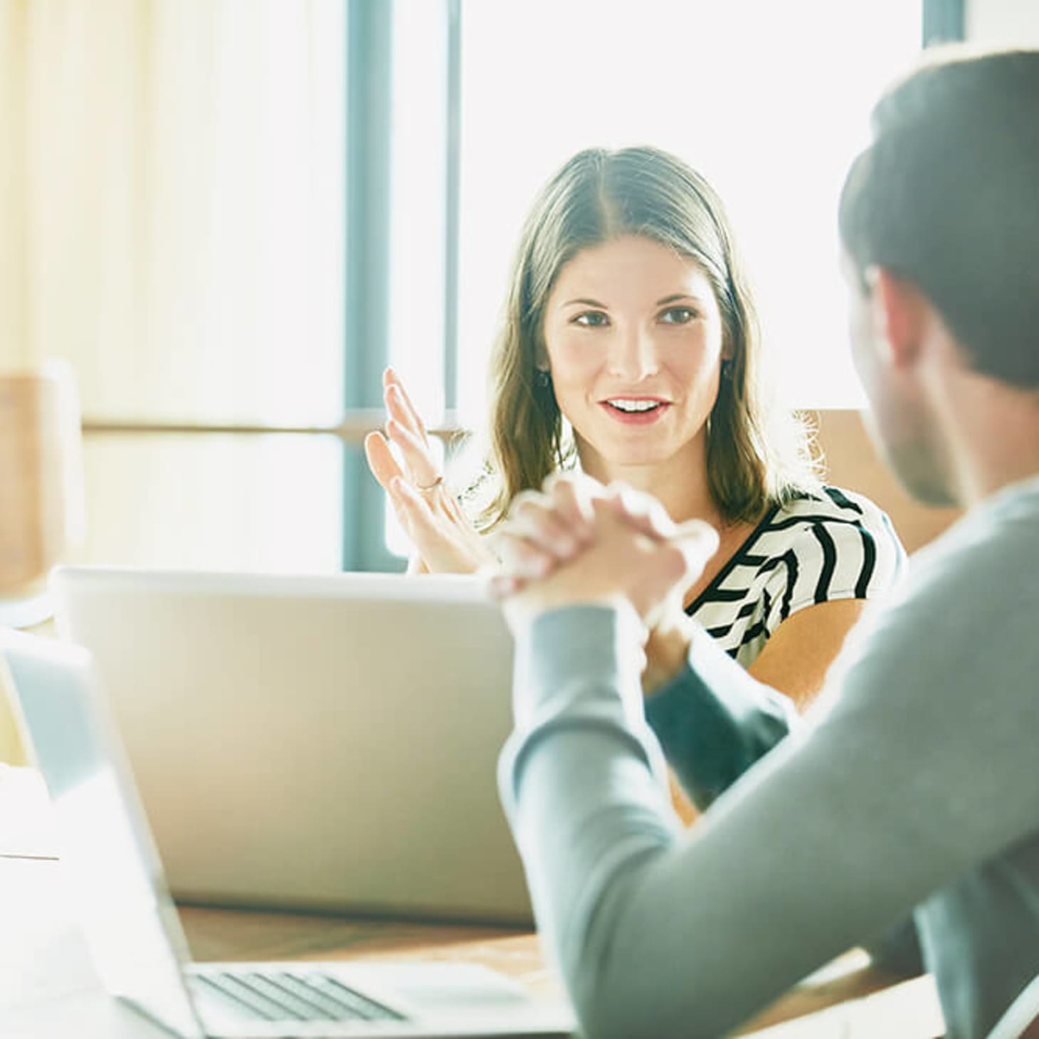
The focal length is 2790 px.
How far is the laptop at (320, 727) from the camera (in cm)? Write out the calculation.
Endpoints: (63, 631), (508, 631)
Actual size ≈ 26.4 cm
Size in the image = 508 - 63 = 445 px
Distance = focal length · actual size / size in the image = 2790 · 26.4 / 445 = 165.5 cm
